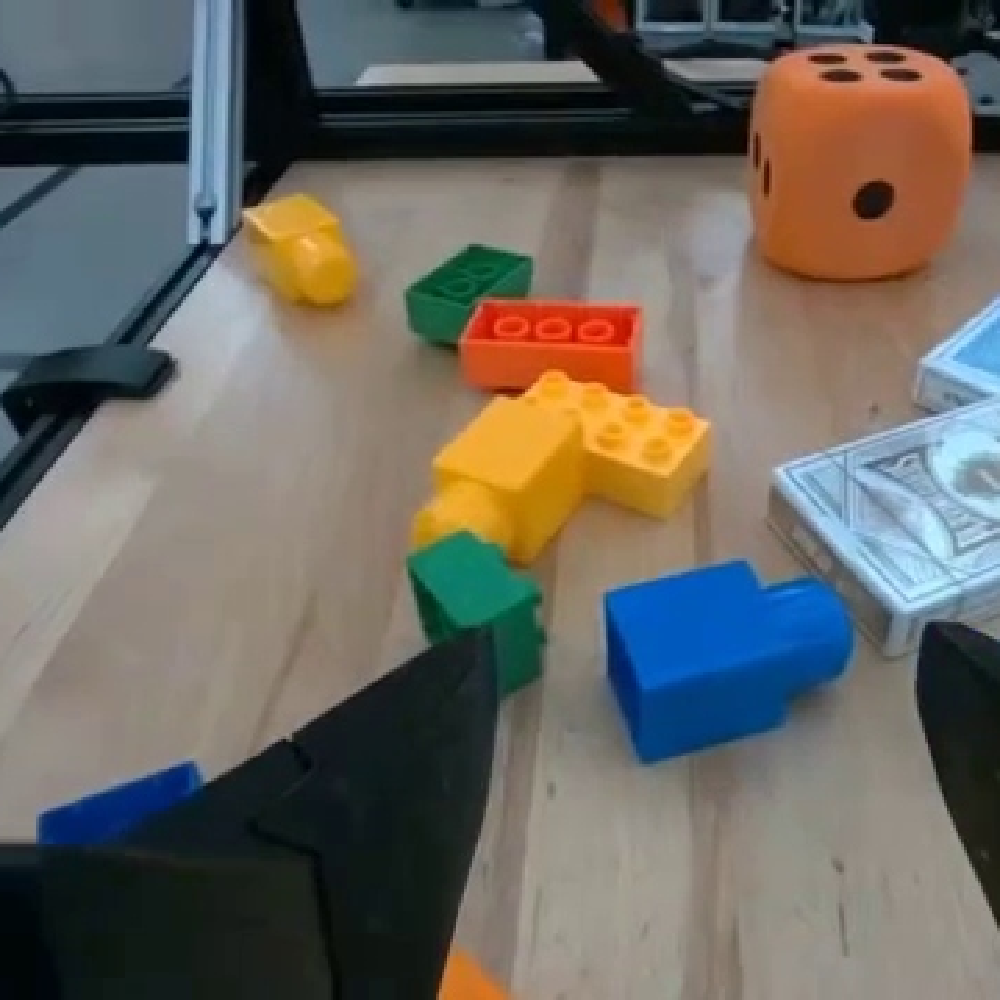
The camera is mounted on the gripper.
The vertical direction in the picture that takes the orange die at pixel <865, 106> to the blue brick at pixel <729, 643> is down.
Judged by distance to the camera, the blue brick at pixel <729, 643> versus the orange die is closer.
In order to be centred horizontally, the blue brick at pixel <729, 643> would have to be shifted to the left.
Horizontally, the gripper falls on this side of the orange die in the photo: left
